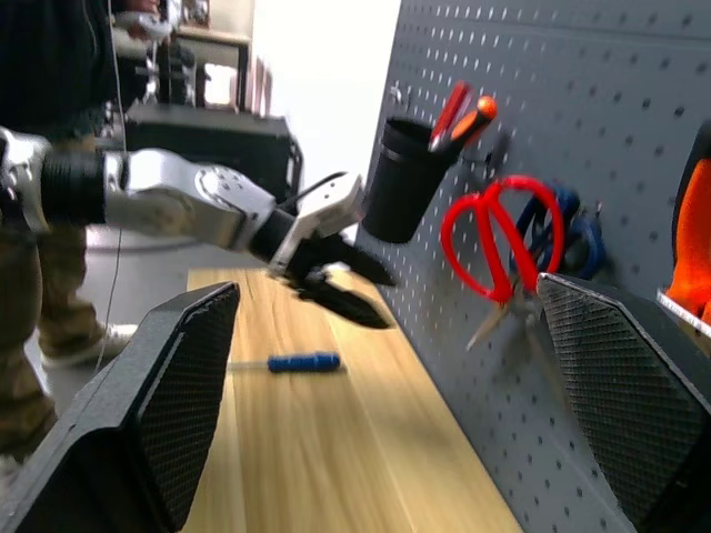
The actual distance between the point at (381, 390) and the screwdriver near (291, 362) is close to 11.0 cm.
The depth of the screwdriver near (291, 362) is 51.4 cm.
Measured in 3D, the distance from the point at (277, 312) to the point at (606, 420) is 55.2 cm.
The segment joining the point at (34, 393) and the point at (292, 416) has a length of 87.0 cm.
